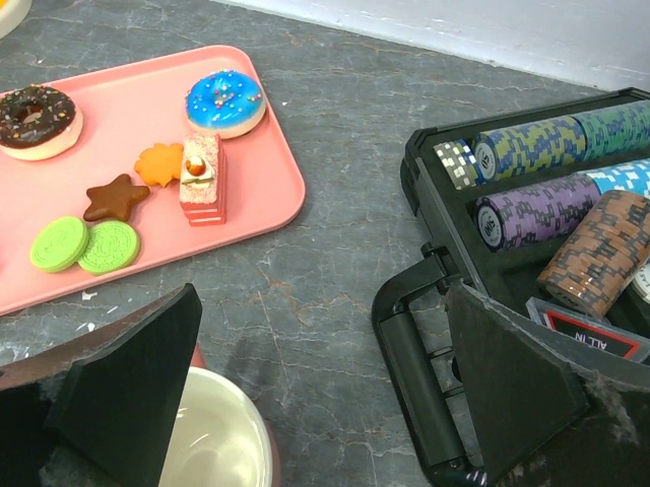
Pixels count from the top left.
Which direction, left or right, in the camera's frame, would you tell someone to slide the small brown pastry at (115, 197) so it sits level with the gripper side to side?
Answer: right
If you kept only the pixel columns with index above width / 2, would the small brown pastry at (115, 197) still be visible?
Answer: no
